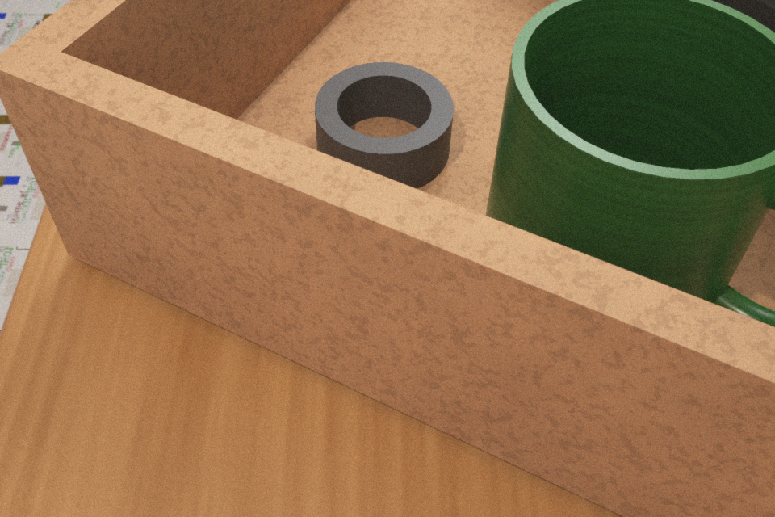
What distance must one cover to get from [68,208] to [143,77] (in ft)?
0.145

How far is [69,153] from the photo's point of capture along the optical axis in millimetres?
221

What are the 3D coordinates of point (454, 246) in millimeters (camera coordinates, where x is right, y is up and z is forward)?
(14, 2, 175)

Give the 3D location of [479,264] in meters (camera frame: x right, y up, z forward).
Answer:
(0.019, -0.001, 0.173)

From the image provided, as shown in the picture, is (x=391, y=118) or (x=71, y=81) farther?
(x=391, y=118)

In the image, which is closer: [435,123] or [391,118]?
[435,123]

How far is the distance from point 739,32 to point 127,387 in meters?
0.193

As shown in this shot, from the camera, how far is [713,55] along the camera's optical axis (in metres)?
0.228

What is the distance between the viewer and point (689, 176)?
0.589 ft

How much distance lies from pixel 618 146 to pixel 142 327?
15.8 cm

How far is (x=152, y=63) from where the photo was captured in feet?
0.819

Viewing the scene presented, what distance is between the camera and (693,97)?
0.240 metres

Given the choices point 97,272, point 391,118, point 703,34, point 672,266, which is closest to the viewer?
point 672,266

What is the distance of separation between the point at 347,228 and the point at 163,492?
0.302ft

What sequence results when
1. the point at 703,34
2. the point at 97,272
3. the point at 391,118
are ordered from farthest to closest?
1. the point at 391,118
2. the point at 97,272
3. the point at 703,34

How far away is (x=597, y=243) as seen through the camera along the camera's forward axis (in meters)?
0.201

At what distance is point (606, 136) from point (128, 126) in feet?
0.474

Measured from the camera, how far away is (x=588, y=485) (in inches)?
8.42

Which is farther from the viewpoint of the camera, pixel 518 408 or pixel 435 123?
pixel 435 123

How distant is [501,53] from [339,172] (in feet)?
0.549

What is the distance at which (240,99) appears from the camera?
11.93 inches

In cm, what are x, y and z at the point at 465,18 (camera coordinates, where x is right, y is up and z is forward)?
(3.2, 9.9, 34.7)

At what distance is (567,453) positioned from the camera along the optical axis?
0.208 meters
